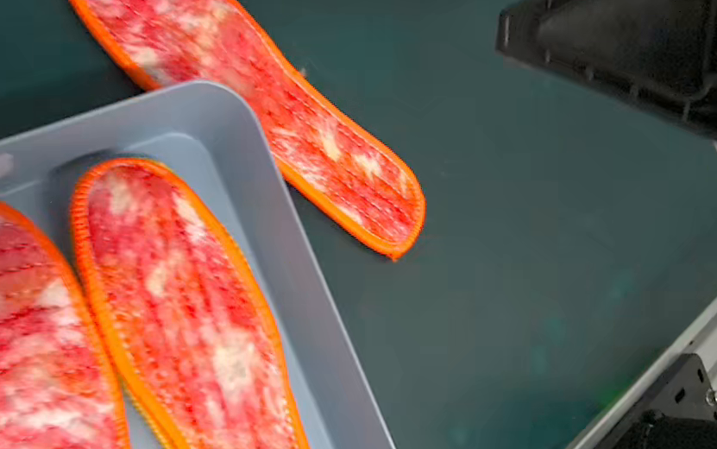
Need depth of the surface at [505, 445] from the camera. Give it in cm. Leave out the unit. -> 37.3
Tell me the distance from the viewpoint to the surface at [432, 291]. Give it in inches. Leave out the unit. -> 14.2
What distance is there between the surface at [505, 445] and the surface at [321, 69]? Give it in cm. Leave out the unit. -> 24.2
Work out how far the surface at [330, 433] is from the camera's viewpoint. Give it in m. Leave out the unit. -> 0.294
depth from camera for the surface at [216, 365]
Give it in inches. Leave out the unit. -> 9.7
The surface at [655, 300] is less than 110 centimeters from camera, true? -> yep
